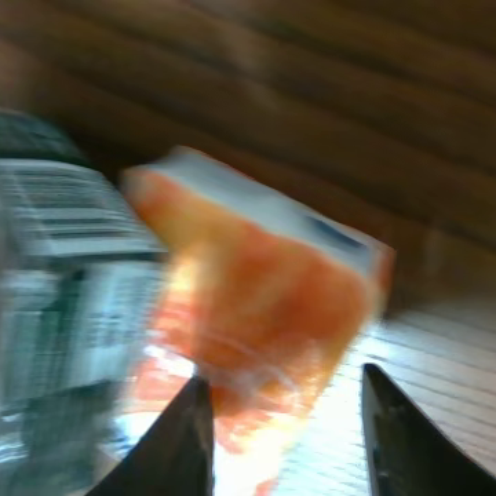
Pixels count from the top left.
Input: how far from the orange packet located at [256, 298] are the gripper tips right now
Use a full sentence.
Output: The gap from the gripper tips to the orange packet located at [256, 298] is around 27 mm.
